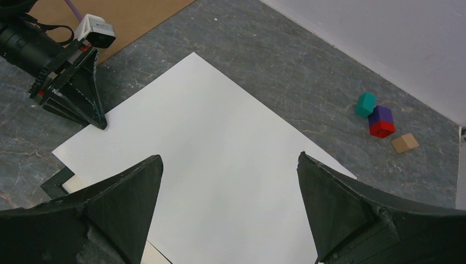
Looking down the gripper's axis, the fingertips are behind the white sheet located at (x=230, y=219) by 0.045 meters.
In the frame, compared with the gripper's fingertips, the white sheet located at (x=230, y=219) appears lower.
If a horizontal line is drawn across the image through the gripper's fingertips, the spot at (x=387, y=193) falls below it.
